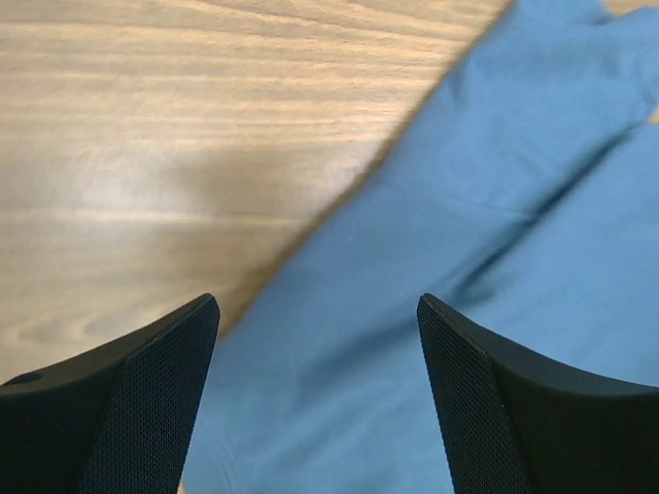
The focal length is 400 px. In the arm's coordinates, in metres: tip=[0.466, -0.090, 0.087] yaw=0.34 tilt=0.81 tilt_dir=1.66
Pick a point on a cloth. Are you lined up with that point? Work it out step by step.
Cloth: at (511, 205)
Where the gripper would land if lowered straight down: (286, 267)
Offset right in the picture ≈ 0.145 m
Offset up in the picture ≈ 0.033 m
Picture right, in the arm's axes = (cos(yaw), sin(yaw)) = (cos(0.34), sin(0.34)) = (0.943, 0.333)
Picture up, in the arm's axes = (-sin(yaw), cos(yaw)) = (-0.333, 0.943)
Move = offset right × picture right + offset up × picture up = 0.145 × (0.943, 0.333) + 0.033 × (-0.333, 0.943) = (0.126, 0.079) m
Goal = tip + move = (0.466, -0.090) + (0.126, 0.079) = (0.592, -0.011) m
Distance to move = √(0.126² + 0.079²) = 0.149 m
Lined up (within 0.02 m)? 0.149 ≥ 0.02, so no
